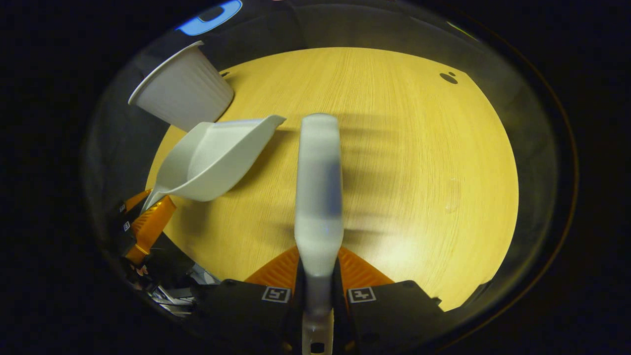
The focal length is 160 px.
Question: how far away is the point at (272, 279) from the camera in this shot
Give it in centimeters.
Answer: 8.2 cm

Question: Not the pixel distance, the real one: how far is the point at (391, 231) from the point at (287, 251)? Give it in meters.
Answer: 0.129 m

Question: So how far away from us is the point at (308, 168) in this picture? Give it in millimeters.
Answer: 110 mm

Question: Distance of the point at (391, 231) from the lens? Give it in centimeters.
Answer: 17.0 cm

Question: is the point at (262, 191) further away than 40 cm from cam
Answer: No

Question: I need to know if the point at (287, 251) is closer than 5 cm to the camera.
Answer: No

